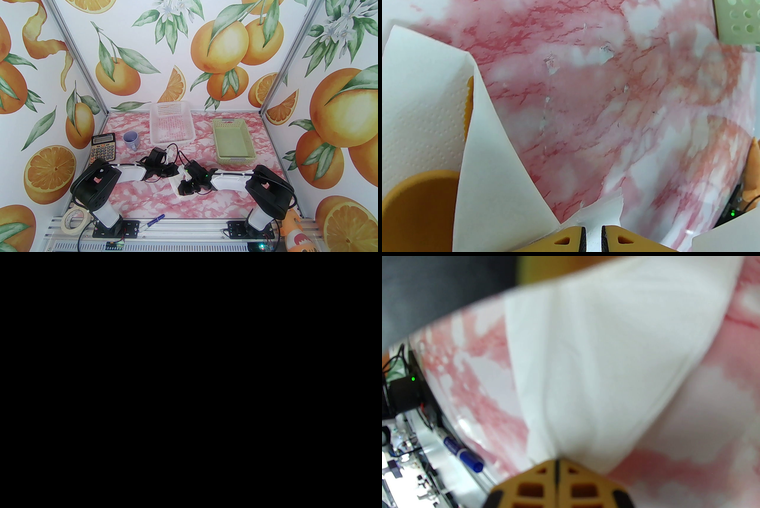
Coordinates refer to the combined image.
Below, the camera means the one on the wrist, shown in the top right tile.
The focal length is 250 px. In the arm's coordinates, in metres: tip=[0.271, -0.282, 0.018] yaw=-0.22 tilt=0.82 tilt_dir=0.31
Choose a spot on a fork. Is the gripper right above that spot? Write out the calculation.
Fork: pixel (469, 101)
Spot straight below the gripper: (555, 213)
Error right in the image ≈ -0.036 m
Error up in the image ≈ 0.050 m
Image right, in the arm's axes = (cos(yaw), sin(yaw)) = (cos(-0.22), sin(-0.22)) = (0.976, -0.218)
Image up, in the arm's axes = (-sin(yaw), cos(yaw)) = (0.218, 0.976)
Move = error right × image right + error up × image up = -0.036 × (0.976, -0.218) + 0.050 × (0.218, 0.976) = (-0.024, 0.057) m
Target = tip + move = (0.271, -0.282) + (-0.024, 0.057) = (0.247, -0.225) m
Distance to move = √((-0.024)² + 0.057²) = 0.062 m
Lined up (within 0.02 m)? 0.062 ≥ 0.02, so no
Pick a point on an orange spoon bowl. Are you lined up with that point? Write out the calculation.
Orange spoon bowl: pixel (415, 220)
Spot straight below the gripper: (555, 213)
Error right in the image ≈ -0.059 m
Error up in the image ≈ 0.016 m, after correcting for the viewing angle (in raw pixels, the point is below the landing spot)
Image right, in the arm's axes = (cos(yaw), sin(yaw)) = (cos(-0.22), sin(-0.22)) = (0.976, -0.218)
Image up, in the arm's axes = (-sin(yaw), cos(yaw)) = (0.218, 0.976)
Move = error right × image right + error up × image up = -0.059 × (0.976, -0.218) + 0.016 × (0.218, 0.976) = (-0.054, 0.028) m
Target = tip + move = (0.271, -0.282) + (-0.054, 0.028) = (0.217, -0.254) m
Distance to move = √((-0.054)² + 0.028²) = 0.061 m
Lined up (within 0.02 m)? 0.061 ≥ 0.02, so no
